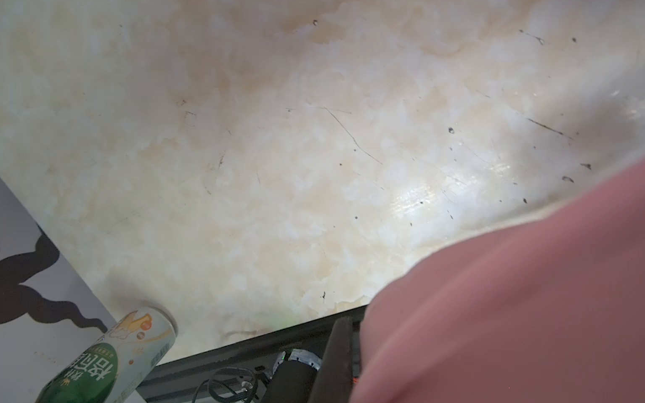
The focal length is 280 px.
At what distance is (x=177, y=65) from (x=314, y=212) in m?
0.17

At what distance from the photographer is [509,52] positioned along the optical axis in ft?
0.54

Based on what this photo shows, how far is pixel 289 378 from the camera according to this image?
281 millimetres

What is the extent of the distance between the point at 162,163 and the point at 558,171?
1.142ft

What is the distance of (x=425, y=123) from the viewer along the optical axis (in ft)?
0.66

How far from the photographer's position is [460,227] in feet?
0.74

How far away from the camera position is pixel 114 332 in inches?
14.20

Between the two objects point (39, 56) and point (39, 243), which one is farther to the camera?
point (39, 243)

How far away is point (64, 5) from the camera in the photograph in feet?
0.87

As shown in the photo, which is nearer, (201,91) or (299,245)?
(201,91)

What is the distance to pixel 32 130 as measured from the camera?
0.34m

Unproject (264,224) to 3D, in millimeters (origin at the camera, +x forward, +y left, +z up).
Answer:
(291, 54, -19)

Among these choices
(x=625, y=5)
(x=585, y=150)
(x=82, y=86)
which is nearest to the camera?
(x=625, y=5)

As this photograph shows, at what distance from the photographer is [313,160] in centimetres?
24.5

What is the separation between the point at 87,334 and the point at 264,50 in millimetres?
483

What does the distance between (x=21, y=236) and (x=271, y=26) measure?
47.2 cm

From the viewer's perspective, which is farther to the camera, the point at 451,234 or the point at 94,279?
the point at 94,279

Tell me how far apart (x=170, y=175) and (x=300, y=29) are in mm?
191

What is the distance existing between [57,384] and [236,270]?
7.06 inches

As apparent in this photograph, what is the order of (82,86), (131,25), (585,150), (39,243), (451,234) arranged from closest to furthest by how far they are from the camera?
1. (585,150)
2. (451,234)
3. (131,25)
4. (82,86)
5. (39,243)

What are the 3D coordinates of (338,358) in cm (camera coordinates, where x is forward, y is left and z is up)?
(7.9, -0.5, -3.8)

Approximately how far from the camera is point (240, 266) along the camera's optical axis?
0.33 m

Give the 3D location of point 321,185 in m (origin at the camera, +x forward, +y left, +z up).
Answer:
(0.252, -0.001, 0.014)
